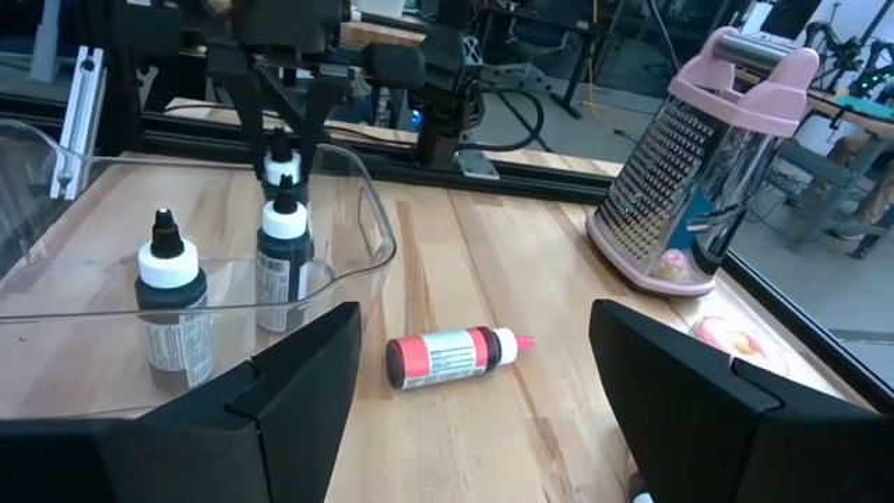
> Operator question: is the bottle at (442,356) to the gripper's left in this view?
Yes
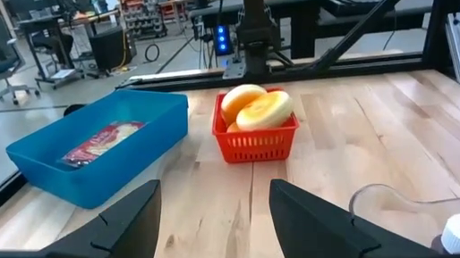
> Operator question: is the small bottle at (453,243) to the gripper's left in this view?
No
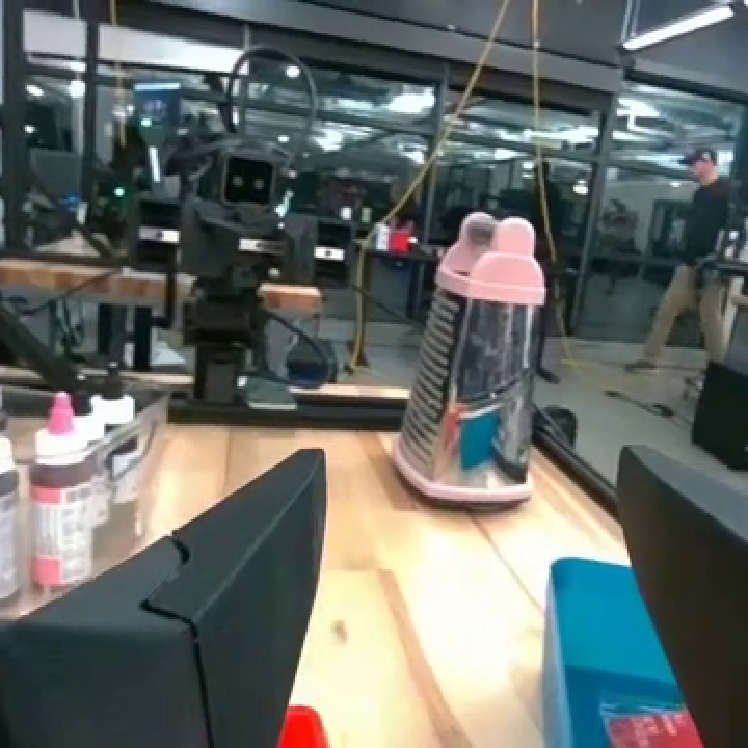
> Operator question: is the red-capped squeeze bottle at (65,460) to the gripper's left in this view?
Yes
